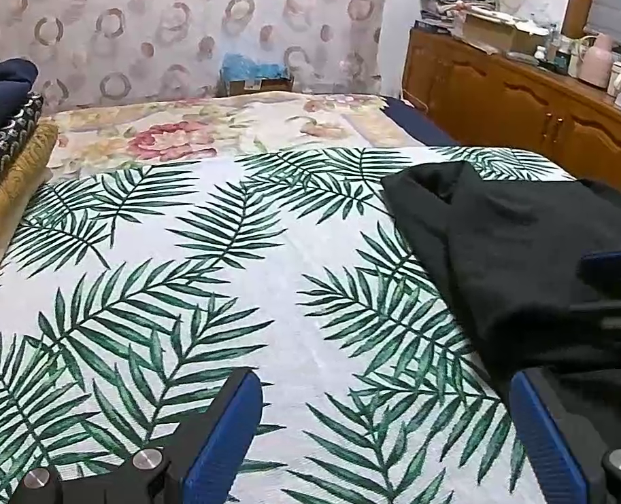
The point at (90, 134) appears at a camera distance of 108.4 cm.
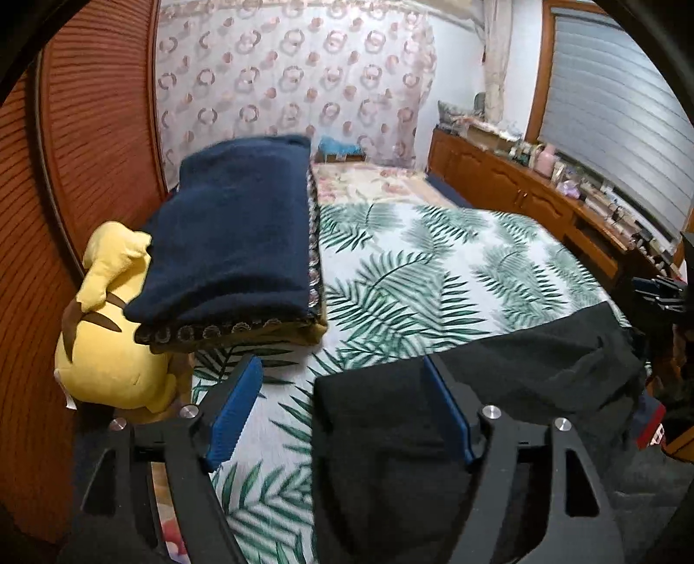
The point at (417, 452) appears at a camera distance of 14.6 cm.
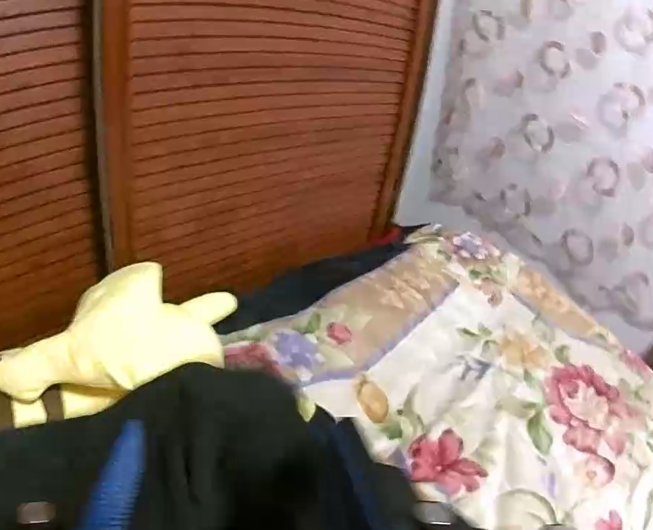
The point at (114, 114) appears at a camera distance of 56.2 cm.
